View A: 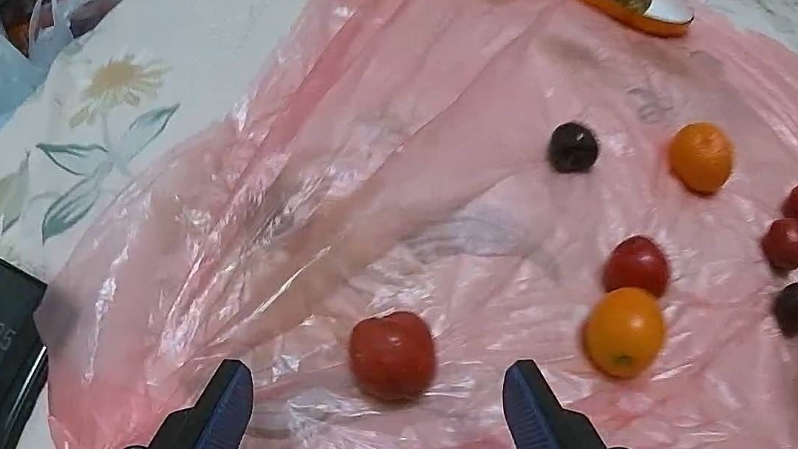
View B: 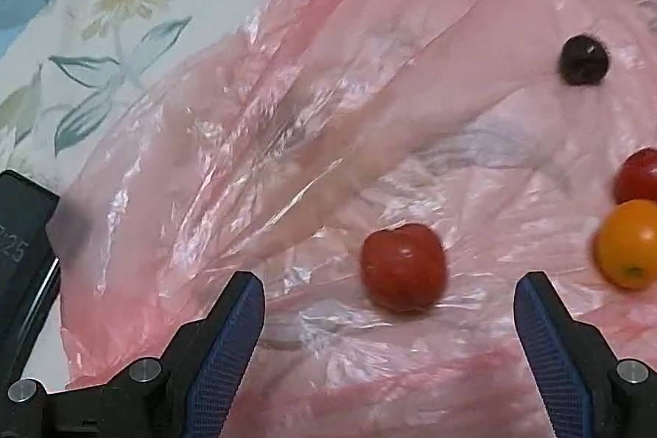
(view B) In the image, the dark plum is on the right.
